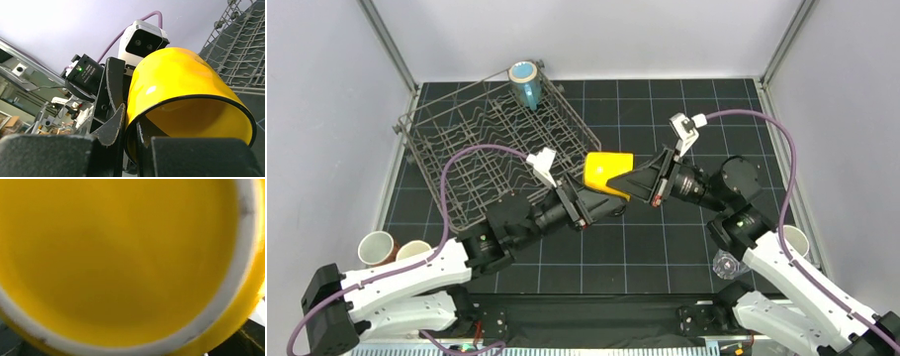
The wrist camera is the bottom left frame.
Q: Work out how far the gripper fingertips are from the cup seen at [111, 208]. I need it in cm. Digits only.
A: 8.8
